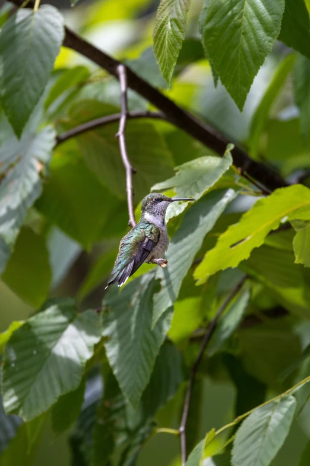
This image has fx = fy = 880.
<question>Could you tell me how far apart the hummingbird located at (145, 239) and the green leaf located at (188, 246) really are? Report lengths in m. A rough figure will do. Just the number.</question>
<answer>0.13</answer>
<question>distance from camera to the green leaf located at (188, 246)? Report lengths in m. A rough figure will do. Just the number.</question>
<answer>0.62</answer>
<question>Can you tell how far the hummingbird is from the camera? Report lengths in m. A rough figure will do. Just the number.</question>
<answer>0.50</answer>
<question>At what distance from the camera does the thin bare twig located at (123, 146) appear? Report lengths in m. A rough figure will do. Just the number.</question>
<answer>0.64</answer>
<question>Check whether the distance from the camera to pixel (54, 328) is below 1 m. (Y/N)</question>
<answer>Y.</answer>
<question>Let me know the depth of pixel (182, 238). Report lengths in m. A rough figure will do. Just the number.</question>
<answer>0.63</answer>
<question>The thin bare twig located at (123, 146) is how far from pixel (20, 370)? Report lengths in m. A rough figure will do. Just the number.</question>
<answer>0.22</answer>
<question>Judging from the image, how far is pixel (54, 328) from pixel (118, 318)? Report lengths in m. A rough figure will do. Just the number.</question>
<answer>0.07</answer>
